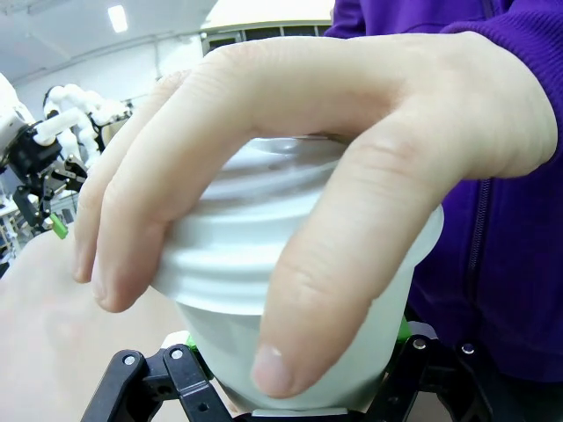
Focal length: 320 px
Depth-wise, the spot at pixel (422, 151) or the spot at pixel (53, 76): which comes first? spot at pixel (422, 151)
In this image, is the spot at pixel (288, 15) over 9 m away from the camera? no
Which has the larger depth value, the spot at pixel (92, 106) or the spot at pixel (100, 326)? spot at pixel (92, 106)
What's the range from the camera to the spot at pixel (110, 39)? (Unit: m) 4.35
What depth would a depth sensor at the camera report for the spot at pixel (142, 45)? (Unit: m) 5.05
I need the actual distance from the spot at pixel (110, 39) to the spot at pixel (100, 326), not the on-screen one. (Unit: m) 5.82
